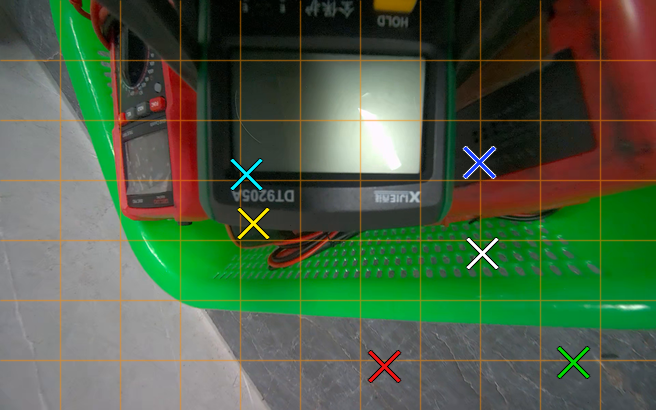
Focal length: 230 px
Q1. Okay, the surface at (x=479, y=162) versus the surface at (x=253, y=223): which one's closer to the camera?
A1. I'd say the surface at (x=253, y=223).

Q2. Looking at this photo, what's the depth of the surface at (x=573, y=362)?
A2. Depth: 19 cm.

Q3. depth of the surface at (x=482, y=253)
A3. It's 14 cm away.

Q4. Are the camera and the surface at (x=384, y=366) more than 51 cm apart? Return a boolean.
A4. False

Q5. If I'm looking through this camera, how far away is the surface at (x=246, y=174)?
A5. Roughly 7 cm.

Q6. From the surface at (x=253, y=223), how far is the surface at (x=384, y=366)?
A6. About 26 cm, straight-line.

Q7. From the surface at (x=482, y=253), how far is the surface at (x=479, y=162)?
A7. Straight line: 6 cm.

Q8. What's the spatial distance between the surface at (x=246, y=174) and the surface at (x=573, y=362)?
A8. About 29 cm, straight-line.

